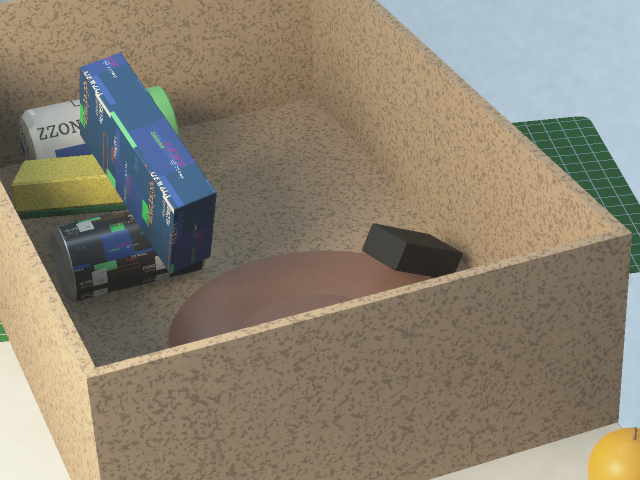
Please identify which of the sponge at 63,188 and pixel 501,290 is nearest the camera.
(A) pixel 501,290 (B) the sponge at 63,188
(A)
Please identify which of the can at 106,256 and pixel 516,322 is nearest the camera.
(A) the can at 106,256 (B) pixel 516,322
(B)
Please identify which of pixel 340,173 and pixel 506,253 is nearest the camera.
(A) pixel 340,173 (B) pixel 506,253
(B)
